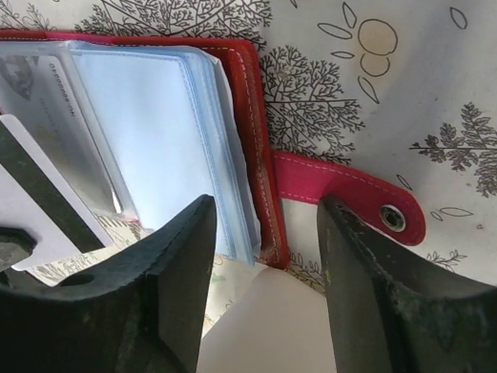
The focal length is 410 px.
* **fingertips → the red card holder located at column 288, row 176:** 1.3 centimeters
